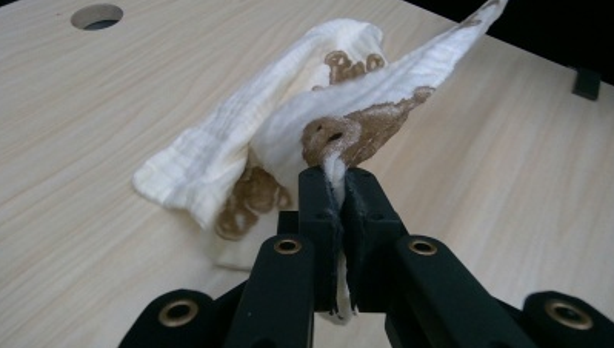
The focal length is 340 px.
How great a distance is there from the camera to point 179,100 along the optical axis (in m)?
0.28

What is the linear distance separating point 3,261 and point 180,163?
11.5 cm

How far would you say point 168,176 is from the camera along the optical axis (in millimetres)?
234

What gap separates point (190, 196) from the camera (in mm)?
219

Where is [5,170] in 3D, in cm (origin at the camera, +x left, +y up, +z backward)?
(21.0, 0.3, -23.0)

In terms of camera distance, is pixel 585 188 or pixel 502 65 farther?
pixel 502 65

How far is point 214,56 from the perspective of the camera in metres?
0.31

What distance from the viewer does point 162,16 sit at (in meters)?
0.35

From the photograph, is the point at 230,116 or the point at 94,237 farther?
the point at 230,116

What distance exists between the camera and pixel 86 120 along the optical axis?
0.26 meters

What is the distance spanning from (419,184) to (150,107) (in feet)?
0.73

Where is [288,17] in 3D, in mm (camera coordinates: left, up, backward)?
(20, 168, -358)

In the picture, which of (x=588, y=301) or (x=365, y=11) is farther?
(x=365, y=11)

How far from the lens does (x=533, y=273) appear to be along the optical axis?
21.0 cm

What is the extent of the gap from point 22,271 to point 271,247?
202 mm

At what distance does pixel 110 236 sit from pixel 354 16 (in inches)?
12.58

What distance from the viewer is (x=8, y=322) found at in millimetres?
177

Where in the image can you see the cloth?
[286,119]
